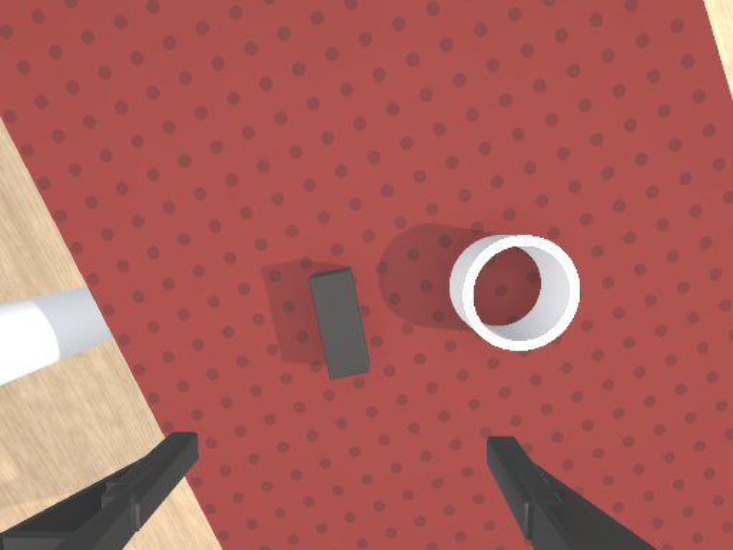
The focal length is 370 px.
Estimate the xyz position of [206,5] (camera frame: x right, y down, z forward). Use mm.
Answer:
(-133, -226, 308)

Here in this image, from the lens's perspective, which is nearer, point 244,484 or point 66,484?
point 244,484

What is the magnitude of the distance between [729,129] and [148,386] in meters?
0.570

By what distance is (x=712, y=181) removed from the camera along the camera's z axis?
325 millimetres

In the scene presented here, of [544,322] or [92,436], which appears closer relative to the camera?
[544,322]

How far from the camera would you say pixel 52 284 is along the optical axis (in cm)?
116.3

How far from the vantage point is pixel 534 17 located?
309 mm

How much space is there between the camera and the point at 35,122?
0.319m

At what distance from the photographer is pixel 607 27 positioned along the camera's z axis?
31.0 cm

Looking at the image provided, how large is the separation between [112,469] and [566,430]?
57.31 inches

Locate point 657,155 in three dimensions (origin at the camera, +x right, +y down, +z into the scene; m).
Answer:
(0.255, -0.105, 0.322)

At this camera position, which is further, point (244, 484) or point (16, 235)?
point (16, 235)

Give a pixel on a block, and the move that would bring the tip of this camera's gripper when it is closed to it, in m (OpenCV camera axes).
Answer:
(340,322), offset (-0.015, -0.011, 0.197)

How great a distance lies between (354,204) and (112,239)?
0.720 ft

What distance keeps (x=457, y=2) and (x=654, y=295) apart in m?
0.311

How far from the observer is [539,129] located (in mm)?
320

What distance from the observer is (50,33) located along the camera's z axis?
12.24 inches

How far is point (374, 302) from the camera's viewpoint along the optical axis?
0.337 meters
